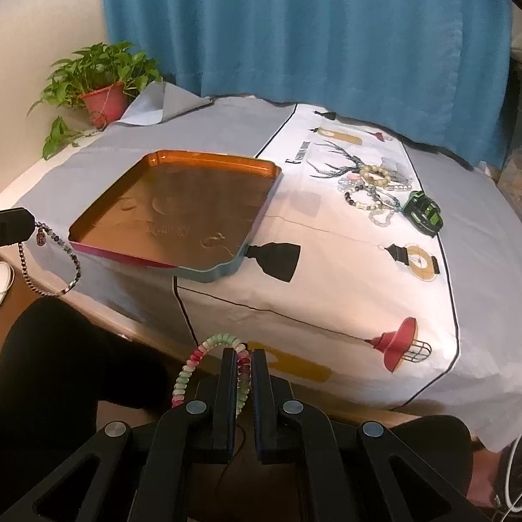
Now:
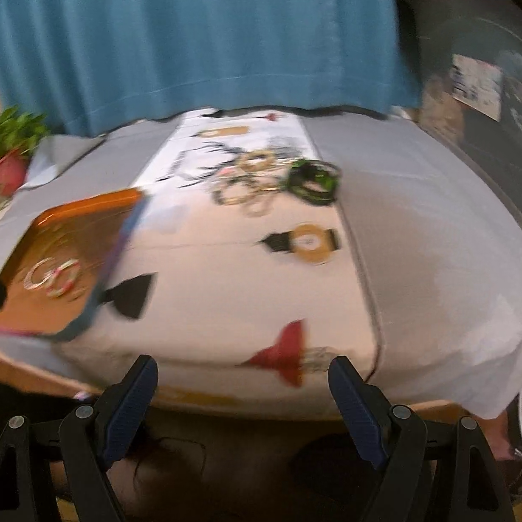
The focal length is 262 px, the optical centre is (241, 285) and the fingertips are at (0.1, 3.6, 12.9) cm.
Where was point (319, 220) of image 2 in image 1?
[425, 246]
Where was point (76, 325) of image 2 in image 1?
[221, 271]
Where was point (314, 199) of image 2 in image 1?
[422, 227]
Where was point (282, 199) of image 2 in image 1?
[398, 218]
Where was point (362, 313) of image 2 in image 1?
[449, 326]
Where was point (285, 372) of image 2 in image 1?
[388, 356]
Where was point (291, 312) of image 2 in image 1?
[406, 310]
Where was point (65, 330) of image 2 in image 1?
[211, 272]
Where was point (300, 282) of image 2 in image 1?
[413, 290]
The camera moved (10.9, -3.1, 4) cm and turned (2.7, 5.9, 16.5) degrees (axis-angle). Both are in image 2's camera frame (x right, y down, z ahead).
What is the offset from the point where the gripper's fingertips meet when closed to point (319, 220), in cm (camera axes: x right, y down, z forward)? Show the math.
In image 1: (425, 246)
Lens distortion: too large to triangulate
Estimated depth ≈ 27.7 cm
Right of the camera ≈ 8.8 cm
Down from the camera ≈ -7.3 cm
From the fingertips = (right, down, depth) - fingertips = (8.8, -7.3, 27.7) - (0.1, 3.6, 12.9) = (8.7, -10.9, 14.8) cm
If I closed now, would that point be between the fingertips? no
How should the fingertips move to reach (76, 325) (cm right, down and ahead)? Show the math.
In image 1: (221, 271)
Lens distortion: too large to triangulate
Estimated depth ≈ 21.0 cm
Right of the camera ≈ -15.6 cm
Down from the camera ≈ 3.8 cm
From the fingertips = (right, down, depth) - fingertips = (-15.6, 3.8, 21.0) - (0.1, 3.6, 12.9) = (-15.7, 0.2, 8.1) cm
If I closed now, would that point be between the fingertips? no
